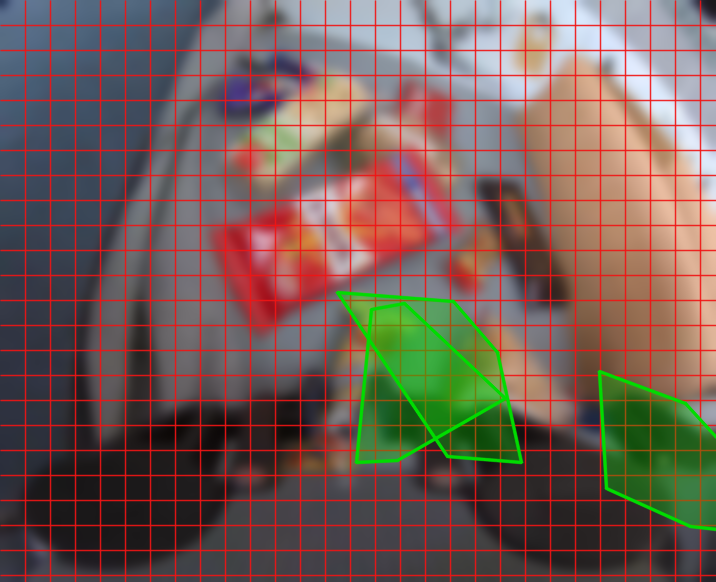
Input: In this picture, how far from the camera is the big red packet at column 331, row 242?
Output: Approx. 18.6 cm.
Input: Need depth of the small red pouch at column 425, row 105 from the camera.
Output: Approx. 27.2 cm.
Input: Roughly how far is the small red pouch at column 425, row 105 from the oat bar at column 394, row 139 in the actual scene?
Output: Approx. 9.5 cm.
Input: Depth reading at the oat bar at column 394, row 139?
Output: Approx. 21.9 cm.
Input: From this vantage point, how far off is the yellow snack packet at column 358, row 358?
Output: Approx. 14.8 cm.
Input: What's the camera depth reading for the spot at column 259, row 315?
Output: Approx. 17.3 cm.
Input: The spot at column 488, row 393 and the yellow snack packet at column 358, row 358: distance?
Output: Approx. 7.7 cm.
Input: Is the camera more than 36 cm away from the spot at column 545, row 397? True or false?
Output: False.
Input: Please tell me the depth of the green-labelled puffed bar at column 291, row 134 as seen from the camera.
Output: Approx. 18.6 cm.
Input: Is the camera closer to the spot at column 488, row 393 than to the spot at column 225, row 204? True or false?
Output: True.
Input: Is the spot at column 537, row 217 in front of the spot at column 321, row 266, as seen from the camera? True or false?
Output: False.
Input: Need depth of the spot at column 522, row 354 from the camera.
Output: Approx. 17.4 cm.
